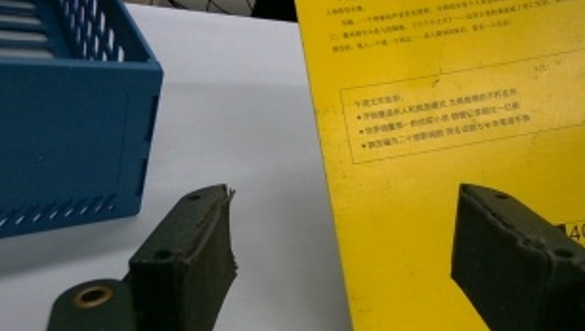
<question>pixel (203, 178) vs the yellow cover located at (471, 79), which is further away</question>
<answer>pixel (203, 178)</answer>
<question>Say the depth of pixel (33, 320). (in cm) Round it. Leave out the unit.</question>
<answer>17</answer>
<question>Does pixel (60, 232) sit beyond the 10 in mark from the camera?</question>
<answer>No</answer>
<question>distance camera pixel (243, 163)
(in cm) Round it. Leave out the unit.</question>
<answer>29</answer>
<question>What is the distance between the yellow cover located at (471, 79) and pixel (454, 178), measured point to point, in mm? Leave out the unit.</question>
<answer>46</answer>
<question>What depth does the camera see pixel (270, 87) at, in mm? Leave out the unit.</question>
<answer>379</answer>
